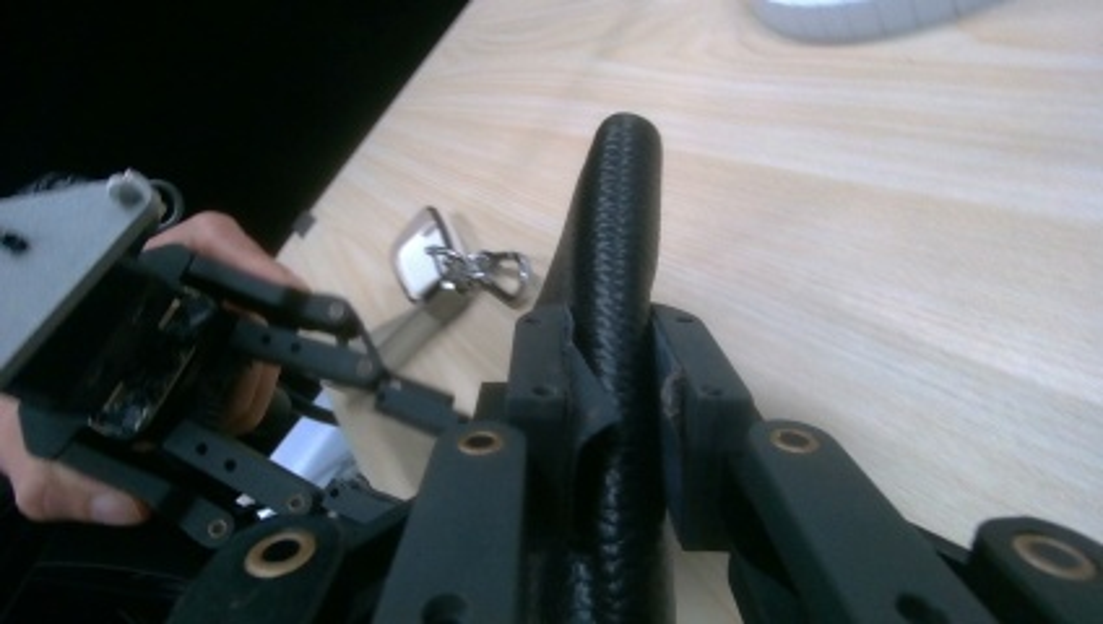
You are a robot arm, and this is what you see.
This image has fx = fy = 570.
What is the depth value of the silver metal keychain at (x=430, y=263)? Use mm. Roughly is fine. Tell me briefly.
Depth: 285 mm.
